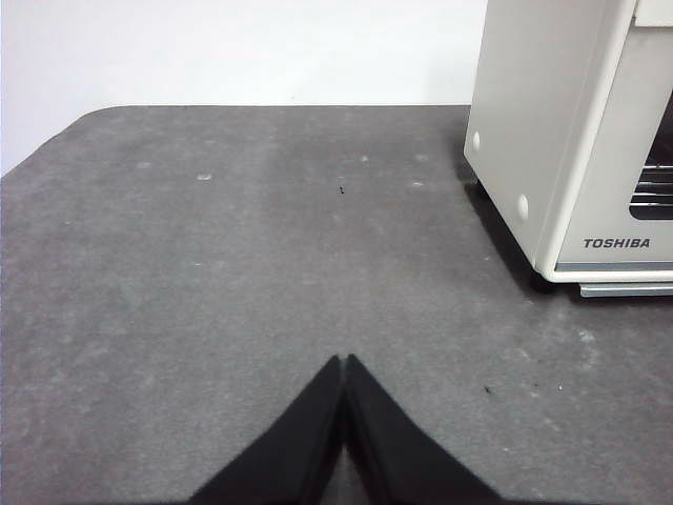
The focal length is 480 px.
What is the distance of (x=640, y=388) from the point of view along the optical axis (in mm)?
268

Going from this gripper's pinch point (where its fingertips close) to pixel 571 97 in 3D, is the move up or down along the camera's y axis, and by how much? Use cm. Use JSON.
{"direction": "up", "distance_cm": 11.5}

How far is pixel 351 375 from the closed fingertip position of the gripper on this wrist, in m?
0.017

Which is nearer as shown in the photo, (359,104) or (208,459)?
(208,459)

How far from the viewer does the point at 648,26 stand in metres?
0.223

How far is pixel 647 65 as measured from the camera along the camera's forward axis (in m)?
0.233

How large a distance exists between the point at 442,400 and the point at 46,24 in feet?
2.298

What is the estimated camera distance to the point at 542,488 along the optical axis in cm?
21.9

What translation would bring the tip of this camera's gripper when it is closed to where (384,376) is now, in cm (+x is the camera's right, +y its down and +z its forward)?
(2.2, 4.1, 15.2)

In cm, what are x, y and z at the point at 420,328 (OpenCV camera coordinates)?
(4.9, 4.9, 30.9)

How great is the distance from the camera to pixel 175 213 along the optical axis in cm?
43.5

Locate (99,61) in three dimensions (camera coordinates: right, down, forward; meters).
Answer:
(-0.339, -0.265, 0.664)

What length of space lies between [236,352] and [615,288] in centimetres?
24.5

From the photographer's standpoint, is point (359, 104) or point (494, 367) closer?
point (494, 367)

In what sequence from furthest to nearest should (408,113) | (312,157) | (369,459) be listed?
(408,113), (312,157), (369,459)

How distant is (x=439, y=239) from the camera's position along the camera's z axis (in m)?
0.400

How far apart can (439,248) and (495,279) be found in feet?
0.178

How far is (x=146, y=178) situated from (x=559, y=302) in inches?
15.98

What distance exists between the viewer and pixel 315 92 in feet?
2.295

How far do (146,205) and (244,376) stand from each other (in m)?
0.243

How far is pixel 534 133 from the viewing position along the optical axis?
1.016ft

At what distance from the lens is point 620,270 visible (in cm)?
30.7

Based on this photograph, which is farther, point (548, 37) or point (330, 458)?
point (548, 37)

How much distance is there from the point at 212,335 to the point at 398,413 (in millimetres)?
237

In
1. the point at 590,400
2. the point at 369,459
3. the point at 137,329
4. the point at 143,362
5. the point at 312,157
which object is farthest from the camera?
the point at 312,157

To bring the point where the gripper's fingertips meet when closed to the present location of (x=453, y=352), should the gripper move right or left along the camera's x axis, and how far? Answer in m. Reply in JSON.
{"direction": "right", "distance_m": 0.065}

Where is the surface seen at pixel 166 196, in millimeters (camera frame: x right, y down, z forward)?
(-172, -55, 464)
